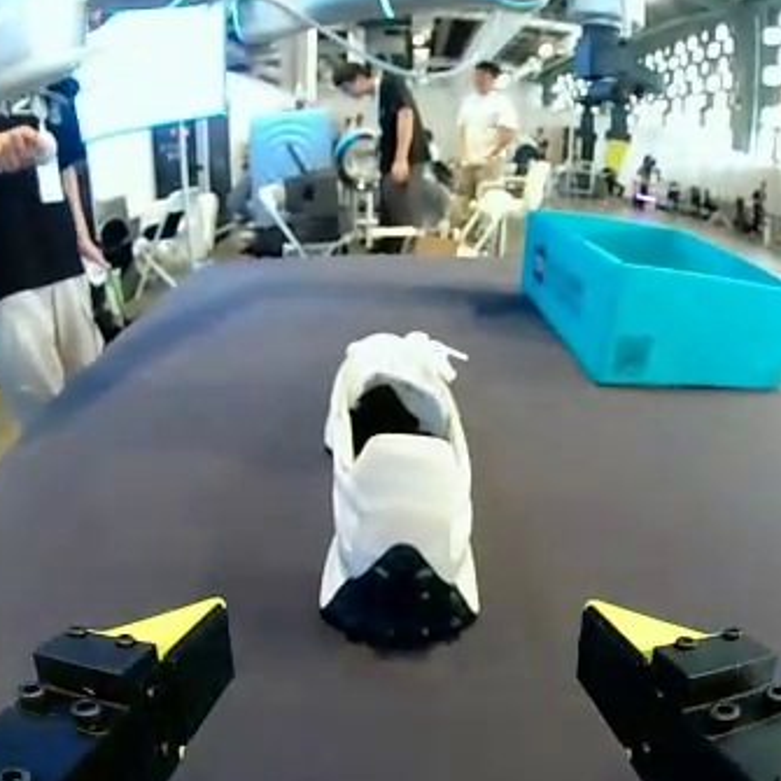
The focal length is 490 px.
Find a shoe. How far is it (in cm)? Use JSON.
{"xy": [397, 469], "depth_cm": 21.4}
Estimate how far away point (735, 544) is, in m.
0.311
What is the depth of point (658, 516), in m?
0.343
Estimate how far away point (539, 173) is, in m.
2.767
